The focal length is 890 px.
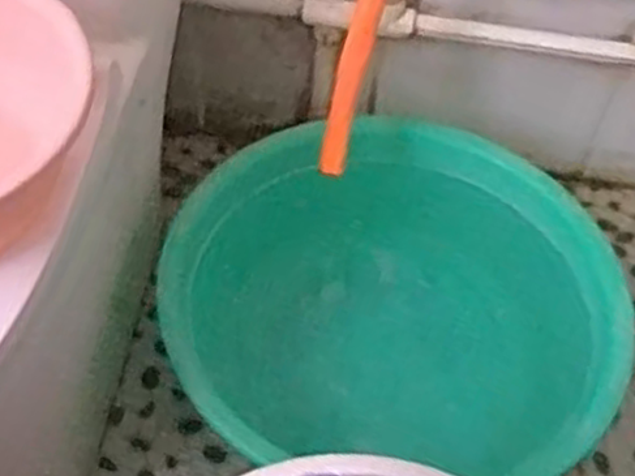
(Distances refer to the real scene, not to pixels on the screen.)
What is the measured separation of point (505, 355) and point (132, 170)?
17.09 inches

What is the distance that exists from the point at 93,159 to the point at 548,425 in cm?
50.0

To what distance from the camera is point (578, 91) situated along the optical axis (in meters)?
1.161

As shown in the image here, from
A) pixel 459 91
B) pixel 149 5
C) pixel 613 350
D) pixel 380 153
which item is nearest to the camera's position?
pixel 149 5

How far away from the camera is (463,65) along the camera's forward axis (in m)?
1.146

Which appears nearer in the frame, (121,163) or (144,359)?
(121,163)

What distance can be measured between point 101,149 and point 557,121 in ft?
2.162

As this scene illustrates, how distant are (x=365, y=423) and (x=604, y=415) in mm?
228

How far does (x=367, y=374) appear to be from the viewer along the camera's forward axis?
3.068 ft

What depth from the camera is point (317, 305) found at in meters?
0.964

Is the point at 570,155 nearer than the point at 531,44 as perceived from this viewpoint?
No

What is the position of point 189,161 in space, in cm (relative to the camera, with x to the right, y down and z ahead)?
(-18.1, -10.8, 125.2)

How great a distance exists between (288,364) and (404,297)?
149 mm

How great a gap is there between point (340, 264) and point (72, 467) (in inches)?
14.67

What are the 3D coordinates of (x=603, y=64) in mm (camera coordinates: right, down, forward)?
(341, -208, 1123)

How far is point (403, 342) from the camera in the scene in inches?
38.00

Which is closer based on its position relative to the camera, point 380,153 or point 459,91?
point 380,153

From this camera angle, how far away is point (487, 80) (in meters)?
1.161

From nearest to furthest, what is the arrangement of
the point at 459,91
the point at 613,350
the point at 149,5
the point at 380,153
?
the point at 149,5 → the point at 613,350 → the point at 380,153 → the point at 459,91

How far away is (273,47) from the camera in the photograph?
118.8cm

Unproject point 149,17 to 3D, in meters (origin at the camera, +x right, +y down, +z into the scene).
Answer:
(-0.157, -0.204, 0.827)

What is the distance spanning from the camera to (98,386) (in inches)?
38.88

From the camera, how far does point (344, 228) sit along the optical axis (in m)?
0.996
